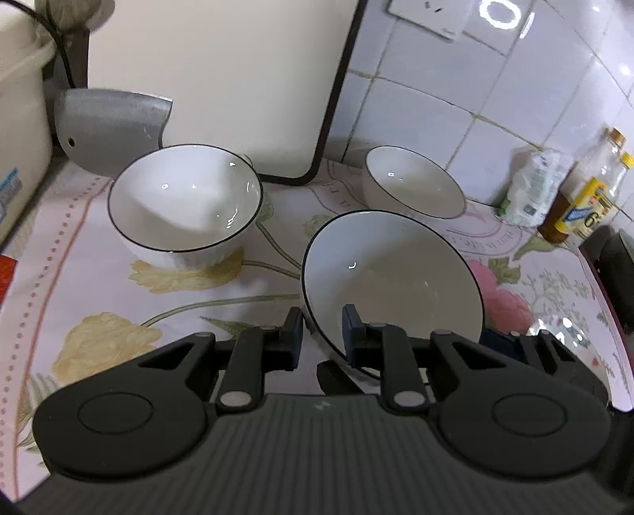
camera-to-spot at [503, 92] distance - 0.30 m
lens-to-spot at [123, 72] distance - 0.21 m
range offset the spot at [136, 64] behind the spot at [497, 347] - 0.05 m
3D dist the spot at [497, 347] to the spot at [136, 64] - 0.39 m
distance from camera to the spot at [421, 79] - 0.30 m
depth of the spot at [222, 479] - 0.04 m
